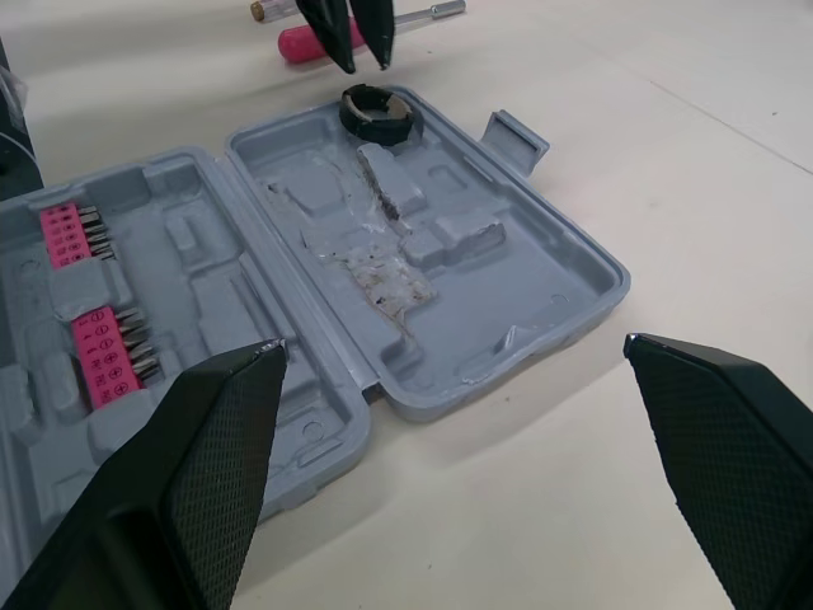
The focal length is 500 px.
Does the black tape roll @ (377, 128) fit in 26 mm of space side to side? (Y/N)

N.

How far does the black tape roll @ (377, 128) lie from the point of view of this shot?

0.284 m.

